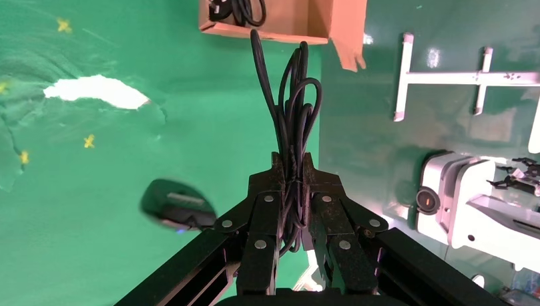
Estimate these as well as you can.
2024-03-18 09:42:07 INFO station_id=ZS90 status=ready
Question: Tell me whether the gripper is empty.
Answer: No, the gripper is holding a bundle of black cable.

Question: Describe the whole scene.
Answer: A black gripper holds a looped bundle of black cable over a green surface with a torn patch and some small yellow marks. A dark computer mouse lies to the left, and an open cardboard box with more black cable inside sits at the top. On the right, white equipment and a white frame-like stand rest on a darker green floor.

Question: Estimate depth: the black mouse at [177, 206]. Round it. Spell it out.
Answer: Forty-one centimetres.

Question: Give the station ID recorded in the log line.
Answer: The station ID is ZS90.

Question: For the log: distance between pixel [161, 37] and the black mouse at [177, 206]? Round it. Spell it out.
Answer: Twenty-two centimetres.

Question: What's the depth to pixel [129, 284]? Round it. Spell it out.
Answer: Forty centimetres.

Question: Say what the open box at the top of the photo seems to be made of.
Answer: It seems to be made of brown cardboard.

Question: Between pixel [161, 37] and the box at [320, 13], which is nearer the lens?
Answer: Pixel [161, 37].

